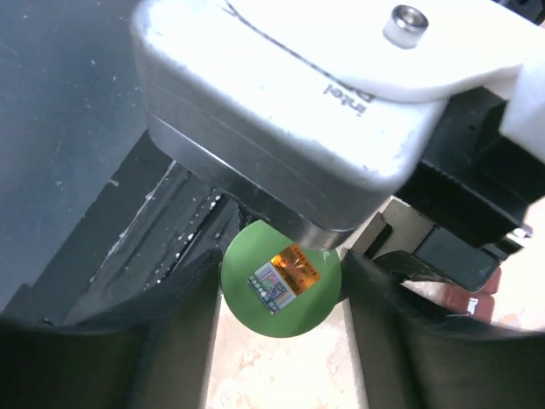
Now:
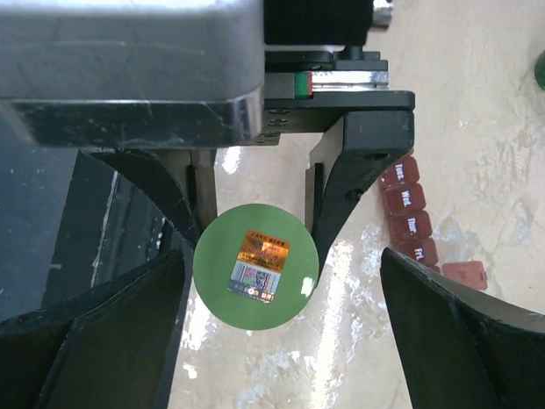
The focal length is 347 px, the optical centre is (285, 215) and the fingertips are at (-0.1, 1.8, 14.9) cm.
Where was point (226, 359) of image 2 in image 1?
[226, 343]
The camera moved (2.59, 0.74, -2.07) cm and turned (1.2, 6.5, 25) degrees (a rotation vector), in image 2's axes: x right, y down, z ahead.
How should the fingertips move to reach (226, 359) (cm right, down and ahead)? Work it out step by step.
Same point in image 1: (226, 343)
Lens distortion: small
Without the rotation = (226, 343) rotated by (-1.2, -6.5, -25) degrees = (249, 375)
Parallax in x = 249 − 226 = 23 px
Pixels from centre = 249 − 285 = -36 px
Depth = (focal length × move right − pixels from centre × move ahead) / parallax = (347 × 2.59 − (-36) × (-2.07)) / 23 = (898.73 − 74.52) / 23 = 824.21 / 23 = 35.8 cm
Right of the camera = (x − centre x) × depth / focal length = (226 − 285) × 35.8 / 347 = -6.1 cm
Down from the camera = (y − centre y) × depth / focal length = (359 − 215) × 35.8 / 347 = 14.9 cm
From the fingertips = (right, down, depth) − fingertips = (-6.1, 14.9, 35.8) − (-0.1, 1.8, 14.9) = (-6.0, 13.1, 20.9) cm
Is that point where the fingertips would close? no
